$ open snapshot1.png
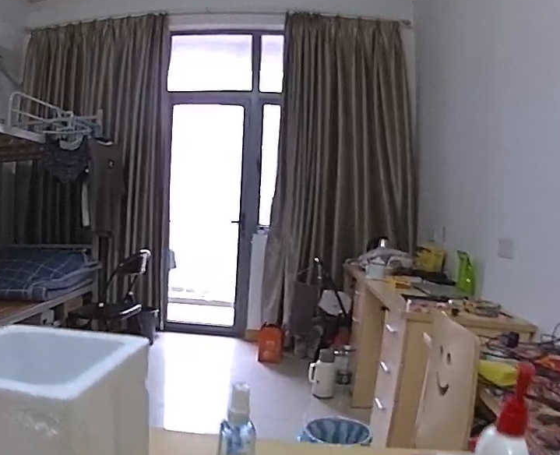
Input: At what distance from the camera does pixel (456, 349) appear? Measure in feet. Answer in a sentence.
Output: The range from the camera to pixel (456, 349) is 3.2 ft.
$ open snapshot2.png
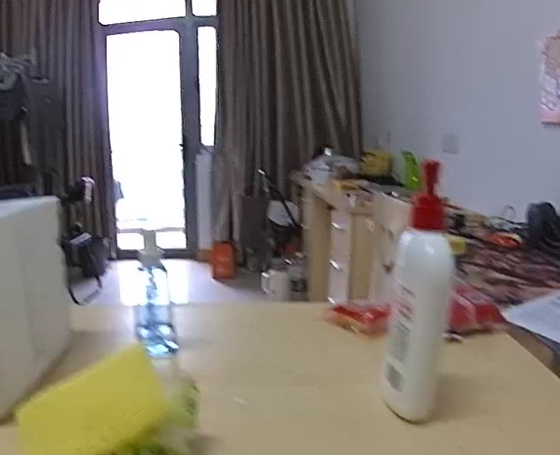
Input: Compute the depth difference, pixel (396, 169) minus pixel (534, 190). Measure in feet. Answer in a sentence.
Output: Relative to the camera, pixel (396, 169) is deeper than pixel (534, 190) by 4.8 ft.
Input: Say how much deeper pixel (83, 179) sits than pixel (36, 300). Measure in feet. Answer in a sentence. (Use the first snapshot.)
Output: Pixel (83, 179) is more remote from the camera than pixel (36, 300) by 1.7 ft.
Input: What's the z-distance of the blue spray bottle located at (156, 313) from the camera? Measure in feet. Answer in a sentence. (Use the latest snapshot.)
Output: Seen from the camera, the blue spray bottle located at (156, 313) lies at a depth of 1.5 ft.
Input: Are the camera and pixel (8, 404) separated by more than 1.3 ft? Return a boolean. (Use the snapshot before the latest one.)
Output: False
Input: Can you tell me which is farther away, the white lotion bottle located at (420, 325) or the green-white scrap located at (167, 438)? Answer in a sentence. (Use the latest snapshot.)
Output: Of the white lotion bottle located at (420, 325) and the green-white scrap located at (167, 438), the one sitting further away is the white lotion bottle.
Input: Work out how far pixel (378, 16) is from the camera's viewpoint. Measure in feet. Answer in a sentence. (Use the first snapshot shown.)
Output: Measured from the camera, pixel (378, 16) is 12.4 ft away.
